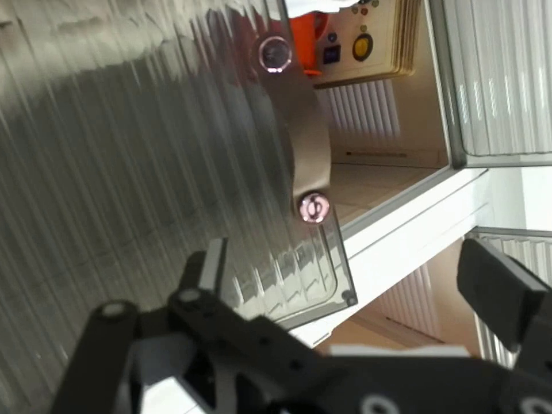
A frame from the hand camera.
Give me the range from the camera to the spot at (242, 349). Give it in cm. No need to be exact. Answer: ~9 cm
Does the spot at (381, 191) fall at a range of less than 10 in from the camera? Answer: no
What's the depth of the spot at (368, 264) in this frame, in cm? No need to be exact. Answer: ~33 cm
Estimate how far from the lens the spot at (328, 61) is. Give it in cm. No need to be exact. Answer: ~40 cm
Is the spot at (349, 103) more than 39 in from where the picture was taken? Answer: no
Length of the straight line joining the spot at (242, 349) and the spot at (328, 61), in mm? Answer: ~358 mm
